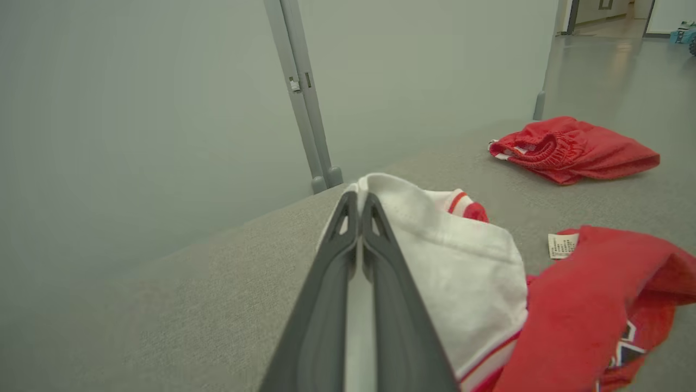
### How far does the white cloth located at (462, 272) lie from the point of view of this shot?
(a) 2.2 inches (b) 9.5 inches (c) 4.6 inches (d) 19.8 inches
c

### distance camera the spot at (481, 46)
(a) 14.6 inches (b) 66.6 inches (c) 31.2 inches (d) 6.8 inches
c

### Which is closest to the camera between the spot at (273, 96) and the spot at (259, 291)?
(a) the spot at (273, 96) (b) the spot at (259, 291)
b

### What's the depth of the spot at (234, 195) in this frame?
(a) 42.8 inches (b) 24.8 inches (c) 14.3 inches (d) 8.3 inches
b

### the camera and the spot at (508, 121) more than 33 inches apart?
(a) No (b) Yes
a

